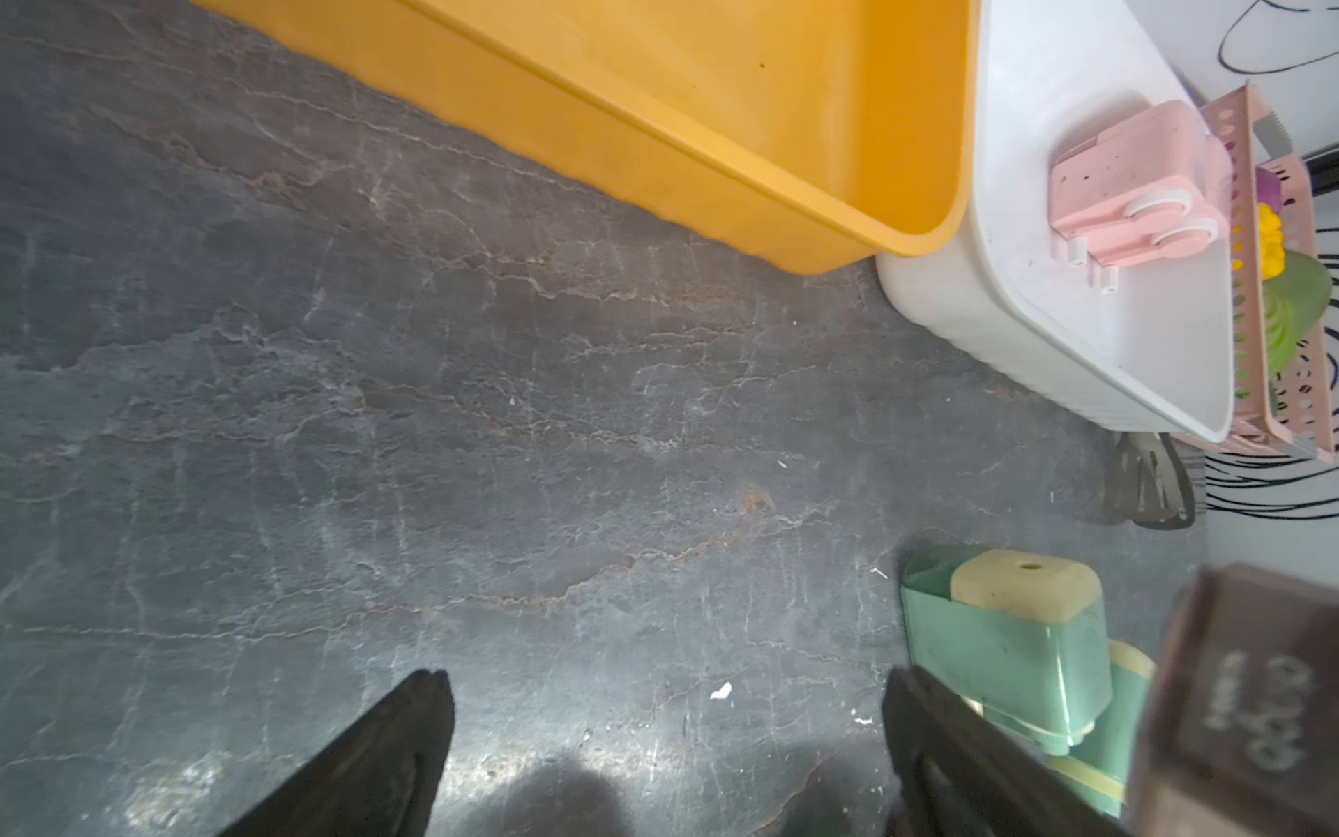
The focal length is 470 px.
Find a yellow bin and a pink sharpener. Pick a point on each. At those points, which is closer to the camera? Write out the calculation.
Yellow bin: at (774, 120), depth ~ 25.0 cm
Pink sharpener: at (1141, 187), depth ~ 33.6 cm
Depths: 25.0 < 33.6
Answer: yellow bin
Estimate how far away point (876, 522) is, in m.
0.270
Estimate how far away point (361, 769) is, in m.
0.071
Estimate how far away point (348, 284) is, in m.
0.158
